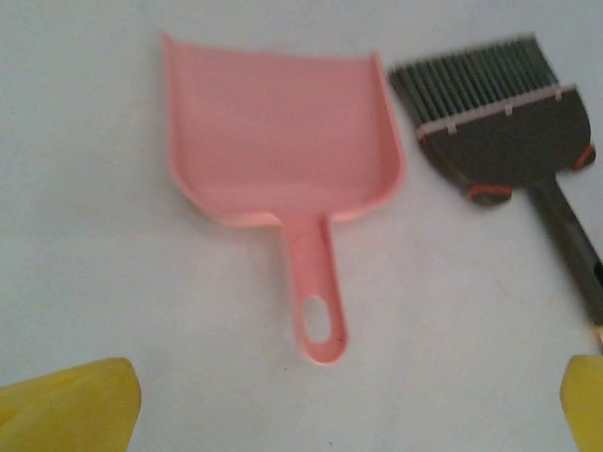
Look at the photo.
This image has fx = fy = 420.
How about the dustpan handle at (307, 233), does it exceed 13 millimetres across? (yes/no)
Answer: Yes.
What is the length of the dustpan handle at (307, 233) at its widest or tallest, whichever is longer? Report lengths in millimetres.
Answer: 81 millimetres.
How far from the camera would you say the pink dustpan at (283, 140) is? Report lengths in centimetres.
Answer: 27 centimetres.
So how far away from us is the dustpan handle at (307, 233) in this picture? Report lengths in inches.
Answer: 9 inches.
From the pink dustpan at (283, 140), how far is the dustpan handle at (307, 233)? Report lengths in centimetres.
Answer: 7 centimetres.
